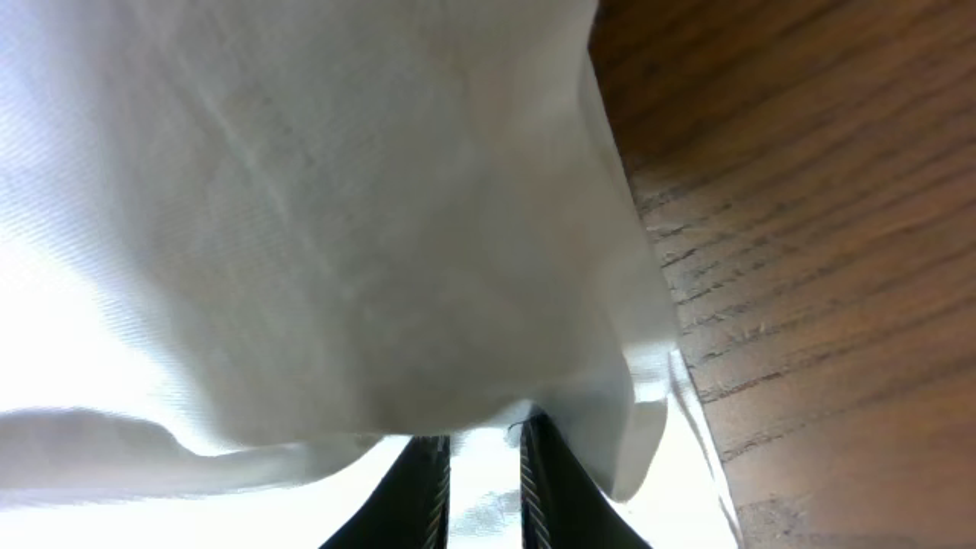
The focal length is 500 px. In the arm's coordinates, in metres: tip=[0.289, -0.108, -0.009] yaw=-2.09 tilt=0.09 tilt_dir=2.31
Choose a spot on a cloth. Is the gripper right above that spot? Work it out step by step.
Cloth: at (327, 261)
Spot straight below the gripper: (483, 436)
Gap right in the picture ~ -0.025 m
Gap up in the picture ~ 0.040 m
Picture right, in the arm's axes = (cos(yaw), sin(yaw)) = (cos(-2.09), sin(-2.09)) = (-0.496, -0.868)
Picture up, in the arm's axes = (-sin(yaw), cos(yaw)) = (0.868, -0.496)
Move = gap right * picture right + gap up * picture up = -0.025 * (-0.496, -0.868) + 0.040 * (0.868, -0.496) = (0.047, 0.002) m
New position = tip + move = (0.289, -0.108) + (0.047, 0.002) = (0.336, -0.106) m
Length of the move = sqrt(0.047**2 + 0.002**2) = 0.047 m
Lined up (within 0.02 m)? 0.047 >= 0.02, so no
